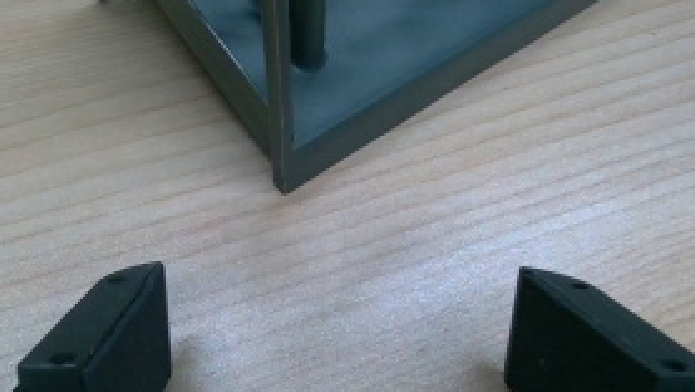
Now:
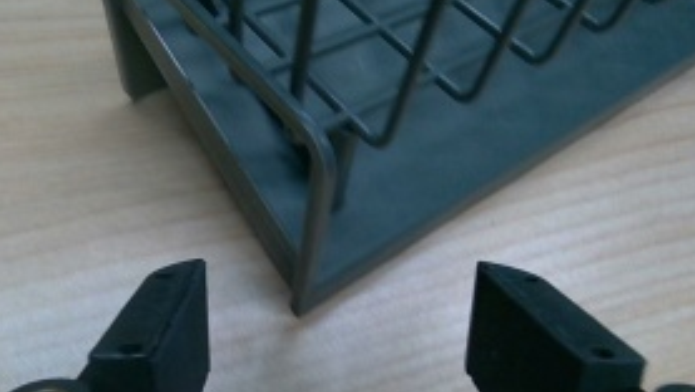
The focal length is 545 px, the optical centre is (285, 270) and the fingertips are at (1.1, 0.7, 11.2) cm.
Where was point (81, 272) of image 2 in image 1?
[44, 167]
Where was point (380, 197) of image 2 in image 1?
[367, 51]
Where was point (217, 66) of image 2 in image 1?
out of view
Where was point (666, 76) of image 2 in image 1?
out of view
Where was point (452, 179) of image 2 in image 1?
[452, 31]
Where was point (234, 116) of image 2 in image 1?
out of view
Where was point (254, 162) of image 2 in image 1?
[221, 18]
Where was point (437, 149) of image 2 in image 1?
[433, 0]
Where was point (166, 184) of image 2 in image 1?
[138, 76]
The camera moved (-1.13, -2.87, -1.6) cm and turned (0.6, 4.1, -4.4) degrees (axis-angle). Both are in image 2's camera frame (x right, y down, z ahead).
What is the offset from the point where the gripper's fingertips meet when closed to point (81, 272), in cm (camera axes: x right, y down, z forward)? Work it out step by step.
Same point in image 1: (44, 167)
Lens distortion: small
Corrected for the turn = (44, 167) rotated by (-0.6, -4.1, 4.4) degrees = (5, 149)
Parallax in y = 149 − 272 = -123 px
Pixels from centre = 149 − 270 = -121 px
Depth = (focal length × move down − pixels from centre × move ahead) / parallax = (545 × (-2.87) − (-121) × (-1.6)) / (-123) = (-1564.15 − 193.6) / (-123) = -1757.75 / (-123) = 14.3 cm
Right of the camera = (x − centre x) × depth / focal length = (81 − 285) × 14.3 / 545 = -5.4 cm
Down from the camera = (y − centre y) × depth / focal length = (272 − 270) × 14.3 / 545 = 0.1 cm
From the fingertips = (right, down, depth) − fingertips = (-5.4, 0.1, 14.3) − (1.1, 0.7, 11.2) = (-6.5, -0.6, 3.1) cm
If I closed now, would that point be between the fingertips? no
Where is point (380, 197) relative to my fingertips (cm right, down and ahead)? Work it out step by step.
Same point in image 1: (367, 51)
Lens distortion: small
Corrected for the turn = (367, 51) rotated by (-0.6, -4.1, 4.4) degrees = (343, 65)
Parallax in y = 65 − 197 = -132 px
Pixels from centre = 65 − 270 = -205 px
Depth = (focal length × move down − pixels from centre × move ahead) / parallax = (545 × (-2.87) − (-205) × (-1.6)) / (-132) = (-1564.15 − 328) / (-132) = -1892.15 / (-132) = 14.3 cm
Right of the camera = (x − centre x) × depth / focal length = (380 − 285) × 14.3 / 545 = 2.5 cm
Down from the camera = (y − centre y) × depth / focal length = (197 − 270) × 14.3 / 545 = -1.9 cm
From the fingertips = (right, down, depth) − fingertips = (2.5, -1.9, 14.3) − (1.1, 0.7, 11.2) = (1.4, -2.6, 3.1) cm
If I closed now, would that point be between the fingertips? no
